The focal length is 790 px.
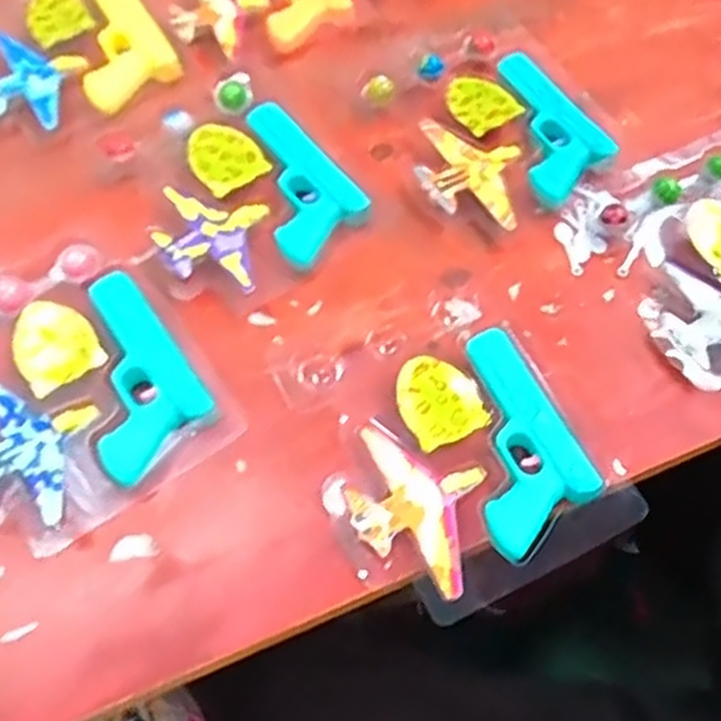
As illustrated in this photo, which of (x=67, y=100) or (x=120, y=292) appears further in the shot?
(x=67, y=100)

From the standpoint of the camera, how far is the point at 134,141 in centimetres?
52.5

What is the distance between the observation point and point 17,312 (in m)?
0.464

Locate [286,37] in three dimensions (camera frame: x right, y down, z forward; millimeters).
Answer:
(-46, -214, 569)

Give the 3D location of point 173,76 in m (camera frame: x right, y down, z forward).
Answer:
(-0.118, -0.183, 0.564)

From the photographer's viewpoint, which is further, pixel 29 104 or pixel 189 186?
pixel 29 104

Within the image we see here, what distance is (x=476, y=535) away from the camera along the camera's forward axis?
1.209 ft

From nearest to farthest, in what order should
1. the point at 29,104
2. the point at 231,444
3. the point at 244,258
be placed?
the point at 231,444 < the point at 244,258 < the point at 29,104

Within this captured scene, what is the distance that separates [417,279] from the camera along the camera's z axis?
47.1cm

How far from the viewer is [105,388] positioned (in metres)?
0.432

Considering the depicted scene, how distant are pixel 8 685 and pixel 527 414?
0.273 meters

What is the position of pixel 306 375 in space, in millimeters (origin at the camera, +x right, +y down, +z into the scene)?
(-27, 9, 436)

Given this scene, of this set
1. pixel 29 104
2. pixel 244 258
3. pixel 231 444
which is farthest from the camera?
pixel 29 104

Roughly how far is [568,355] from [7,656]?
316 millimetres

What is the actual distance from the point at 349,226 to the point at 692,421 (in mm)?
231

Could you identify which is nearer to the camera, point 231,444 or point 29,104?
point 231,444

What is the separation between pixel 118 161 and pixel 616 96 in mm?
323

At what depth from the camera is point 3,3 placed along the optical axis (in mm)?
616

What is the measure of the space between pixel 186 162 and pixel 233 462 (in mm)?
199

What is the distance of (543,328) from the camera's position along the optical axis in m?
0.443

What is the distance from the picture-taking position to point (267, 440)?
418mm

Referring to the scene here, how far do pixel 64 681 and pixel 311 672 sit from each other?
0.159 m

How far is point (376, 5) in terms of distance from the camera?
0.581 m
